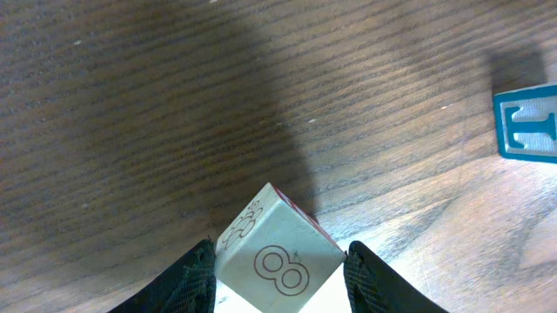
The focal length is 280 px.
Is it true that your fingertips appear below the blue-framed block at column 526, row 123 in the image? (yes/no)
Yes.

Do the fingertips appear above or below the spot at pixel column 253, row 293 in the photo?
Above.

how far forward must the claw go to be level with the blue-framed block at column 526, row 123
3.8 cm.

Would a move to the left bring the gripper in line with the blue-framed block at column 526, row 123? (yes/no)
No.

